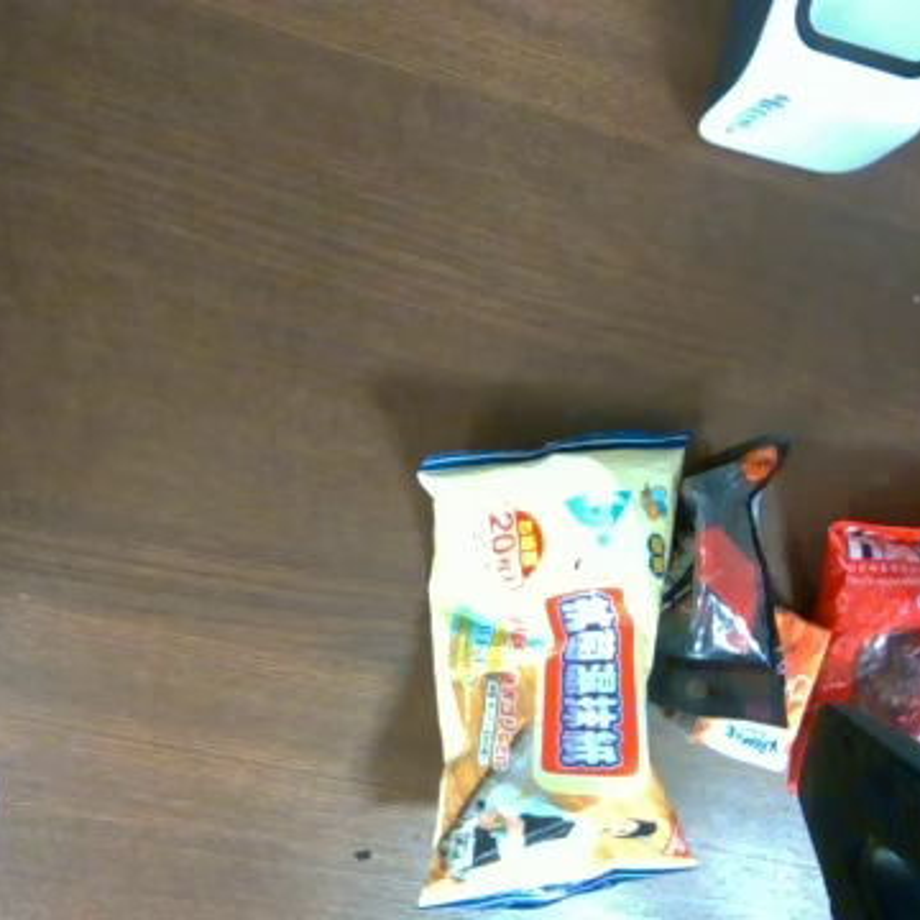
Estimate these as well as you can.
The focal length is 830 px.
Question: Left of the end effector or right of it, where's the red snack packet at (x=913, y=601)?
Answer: Right, that's it.

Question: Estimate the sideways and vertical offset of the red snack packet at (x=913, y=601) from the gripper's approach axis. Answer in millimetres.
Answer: You'd move 249 mm right and 165 mm down.

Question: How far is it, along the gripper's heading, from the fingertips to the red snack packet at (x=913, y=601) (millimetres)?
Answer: 260 mm ahead.

